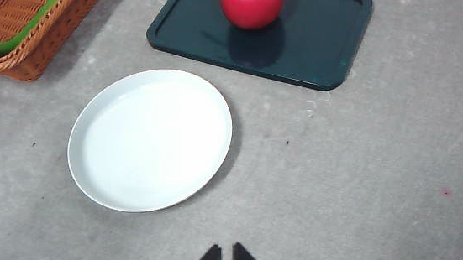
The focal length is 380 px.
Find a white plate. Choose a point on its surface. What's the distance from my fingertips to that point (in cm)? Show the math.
Where the fingertips would meet: at (228, 256), depth: about 12.3 cm
White plate: at (149, 139), depth: about 43.4 cm
Forward = object depth - fingertip depth = 43.4 - 12.3 = 31.1 cm
Right of the fingertips: about -8.7 cm
Down from the fingertips: about -6.0 cm
Distance = sqrt(forward^2 + right^2 + down^2) = sqrt(31.1^2 + (-8.7)^2 + (-6.0)^2) = 32.8 cm
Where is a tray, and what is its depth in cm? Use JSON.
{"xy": [311, 44], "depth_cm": 46.5}
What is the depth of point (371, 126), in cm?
40.6
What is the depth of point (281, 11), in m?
0.501
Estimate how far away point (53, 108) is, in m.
0.482
